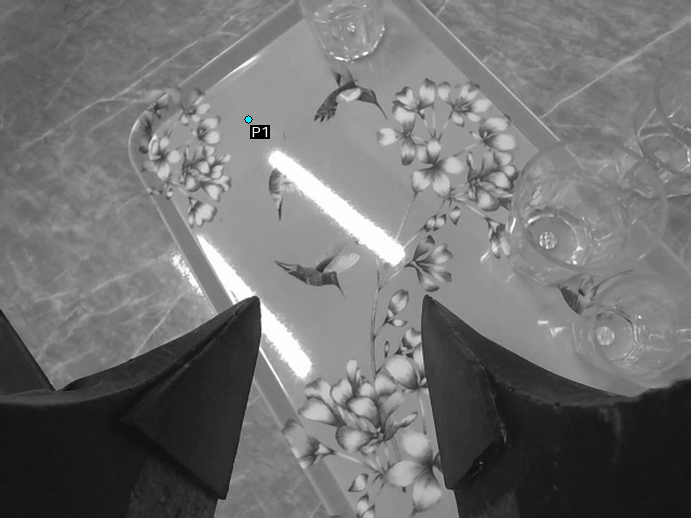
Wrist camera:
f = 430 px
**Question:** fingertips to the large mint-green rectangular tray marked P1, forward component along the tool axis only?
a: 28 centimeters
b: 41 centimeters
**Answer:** a

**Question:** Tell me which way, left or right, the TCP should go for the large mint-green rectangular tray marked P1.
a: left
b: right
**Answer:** a

